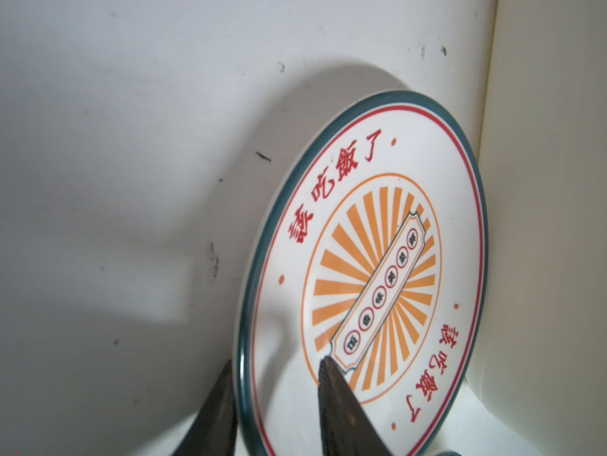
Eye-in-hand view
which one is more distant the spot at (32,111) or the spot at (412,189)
the spot at (412,189)
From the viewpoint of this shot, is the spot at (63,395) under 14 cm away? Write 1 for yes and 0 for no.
1
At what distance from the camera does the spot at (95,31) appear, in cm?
5.9 cm
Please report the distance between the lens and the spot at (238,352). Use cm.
7.7 cm
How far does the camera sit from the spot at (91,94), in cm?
6.0 cm
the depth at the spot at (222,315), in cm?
9.0 cm
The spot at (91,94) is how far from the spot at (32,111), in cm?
1.3 cm
